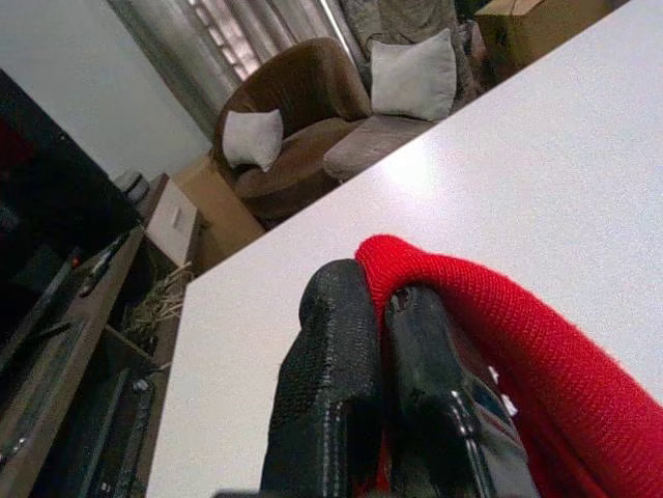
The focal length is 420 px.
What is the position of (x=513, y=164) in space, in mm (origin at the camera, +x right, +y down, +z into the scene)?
(188, -90, 447)

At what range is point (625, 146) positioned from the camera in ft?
1.241

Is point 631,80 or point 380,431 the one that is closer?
point 380,431

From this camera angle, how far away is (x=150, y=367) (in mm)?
1119

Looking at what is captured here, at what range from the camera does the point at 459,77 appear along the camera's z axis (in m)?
1.229

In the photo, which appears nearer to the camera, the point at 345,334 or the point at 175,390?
the point at 345,334

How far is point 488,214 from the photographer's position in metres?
0.409

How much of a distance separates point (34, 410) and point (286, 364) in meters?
1.027

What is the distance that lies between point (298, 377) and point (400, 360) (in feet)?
0.053

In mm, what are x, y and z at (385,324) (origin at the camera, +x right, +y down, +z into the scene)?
(9, 13, 76)

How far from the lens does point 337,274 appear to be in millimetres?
83

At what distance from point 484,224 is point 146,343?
1.096 metres

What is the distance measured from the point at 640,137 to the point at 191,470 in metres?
0.496

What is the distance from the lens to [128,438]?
93.8cm

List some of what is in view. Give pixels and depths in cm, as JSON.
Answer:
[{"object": "red garment", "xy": [487, 322], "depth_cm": 8.0}]

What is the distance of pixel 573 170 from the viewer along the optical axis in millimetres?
390

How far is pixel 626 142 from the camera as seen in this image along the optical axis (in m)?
0.382

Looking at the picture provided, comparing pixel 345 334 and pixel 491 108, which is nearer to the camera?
pixel 345 334
